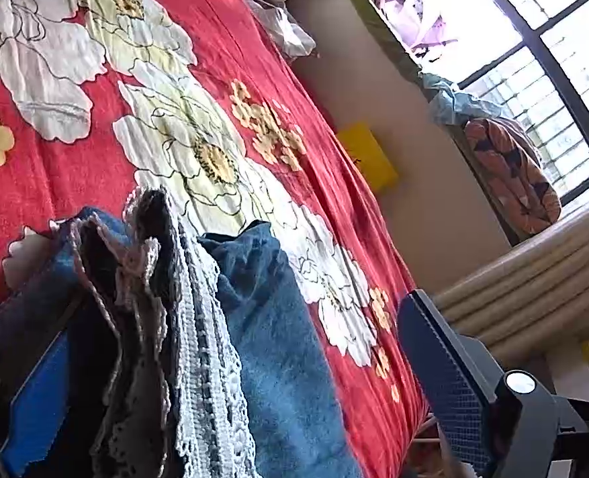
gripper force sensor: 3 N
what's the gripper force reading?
3 N
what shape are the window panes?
The window panes are rectangular, divided by dark bars.
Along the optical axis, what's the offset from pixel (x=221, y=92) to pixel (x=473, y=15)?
Around 1.69 m.
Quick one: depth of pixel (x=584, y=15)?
Around 1.72 m.
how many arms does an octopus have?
eight
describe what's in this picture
A tilted close-up shows blue fabric and a lace-trimmed piece lying on a red flower-print sheet, with a beige wall and a bright window behind and a dark gripper at the lower right.
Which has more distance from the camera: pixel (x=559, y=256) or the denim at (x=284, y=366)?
Pixel (x=559, y=256).
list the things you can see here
A red floral sheet, blue fabric, a strip with lacy trim, a yellow item, a window with cloth items near it, and part of a dark gripper.
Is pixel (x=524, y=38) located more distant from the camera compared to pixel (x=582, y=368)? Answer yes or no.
Yes.
